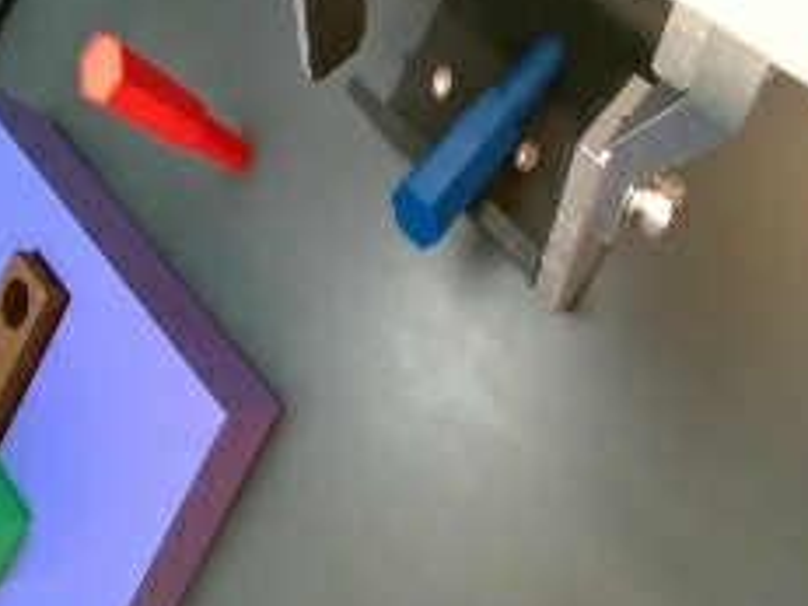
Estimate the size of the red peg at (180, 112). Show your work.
Real size ≈ 9.8 cm
Edges: (80, 56), (251, 152)
Size in the image = √((251 − 80)² + (152 − 56)²) = 196 px
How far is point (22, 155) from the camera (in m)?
0.291
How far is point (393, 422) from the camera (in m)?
0.275
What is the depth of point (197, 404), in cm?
24.6
